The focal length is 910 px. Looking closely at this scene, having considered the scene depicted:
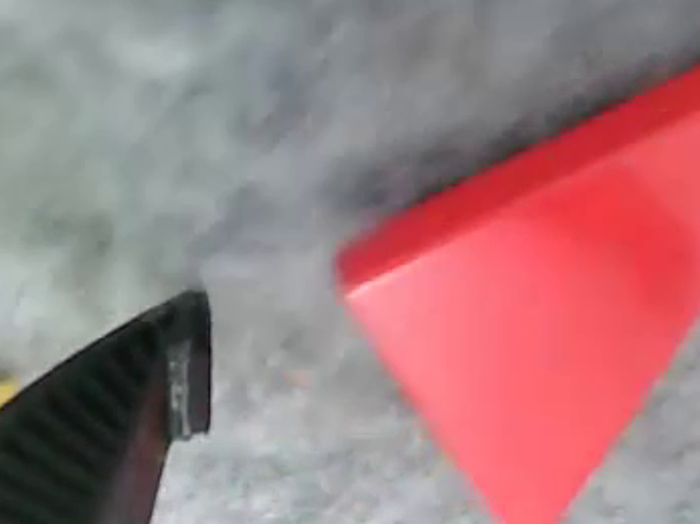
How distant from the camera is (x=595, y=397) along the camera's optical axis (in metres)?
0.131

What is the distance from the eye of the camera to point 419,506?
15.8 cm

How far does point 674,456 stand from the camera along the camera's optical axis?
6.20 inches

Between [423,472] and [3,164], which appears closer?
[3,164]

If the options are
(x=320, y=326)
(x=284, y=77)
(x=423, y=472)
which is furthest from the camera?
(x=423, y=472)

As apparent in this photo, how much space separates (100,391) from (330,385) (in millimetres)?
43

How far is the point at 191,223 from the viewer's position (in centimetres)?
11.7

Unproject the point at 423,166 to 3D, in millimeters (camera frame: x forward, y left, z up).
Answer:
(117, -9, 12)

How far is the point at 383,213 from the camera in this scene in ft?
0.396

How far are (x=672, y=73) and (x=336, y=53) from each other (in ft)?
0.136

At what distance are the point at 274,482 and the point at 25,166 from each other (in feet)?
0.224

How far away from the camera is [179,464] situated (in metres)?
0.146

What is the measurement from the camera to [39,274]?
0.119m

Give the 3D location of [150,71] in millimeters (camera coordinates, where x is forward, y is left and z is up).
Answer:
(103, 23, 22)

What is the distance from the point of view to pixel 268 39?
0.103m

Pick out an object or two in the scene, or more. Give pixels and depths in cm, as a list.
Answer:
- red triangle (591, 300): 12.1 cm

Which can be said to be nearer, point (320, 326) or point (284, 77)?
point (284, 77)
